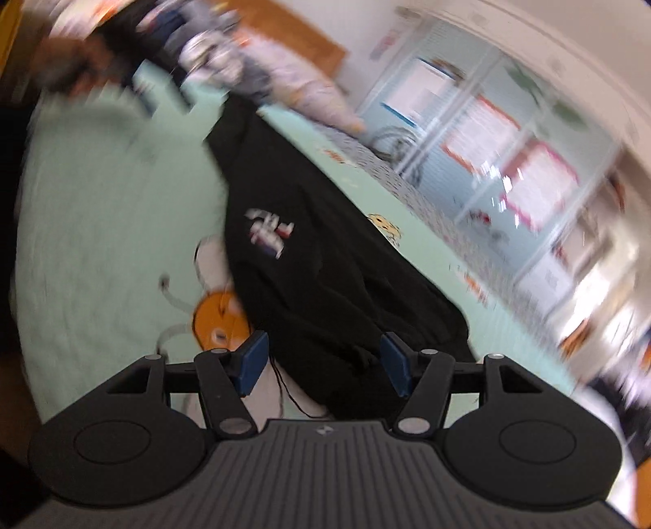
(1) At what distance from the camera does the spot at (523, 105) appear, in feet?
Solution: 6.2 feet
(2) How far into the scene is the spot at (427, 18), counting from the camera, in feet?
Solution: 6.9 feet
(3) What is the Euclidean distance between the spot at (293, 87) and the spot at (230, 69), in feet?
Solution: 1.5 feet
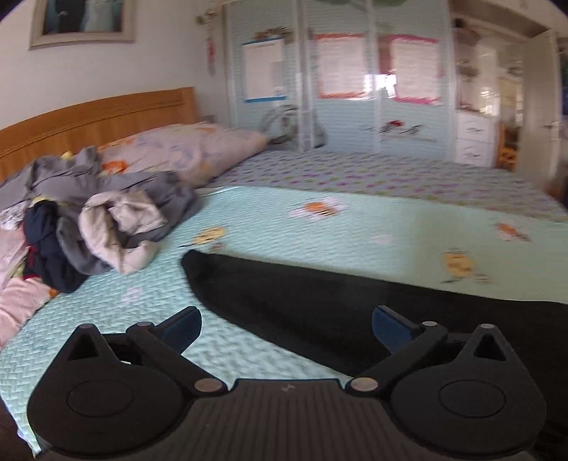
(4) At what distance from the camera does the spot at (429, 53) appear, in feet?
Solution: 5.1 feet
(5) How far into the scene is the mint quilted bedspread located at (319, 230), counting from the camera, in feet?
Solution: 2.1 feet
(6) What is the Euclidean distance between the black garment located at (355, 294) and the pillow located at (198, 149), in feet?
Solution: 3.1 feet
